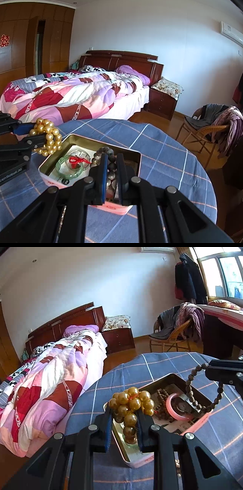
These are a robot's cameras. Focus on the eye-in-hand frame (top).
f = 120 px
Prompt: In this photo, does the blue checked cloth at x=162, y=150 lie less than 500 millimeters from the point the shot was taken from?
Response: yep

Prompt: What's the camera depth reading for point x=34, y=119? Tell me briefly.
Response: Maybe 507 millimeters.

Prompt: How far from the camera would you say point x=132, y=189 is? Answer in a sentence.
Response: Its depth is about 69 millimeters.

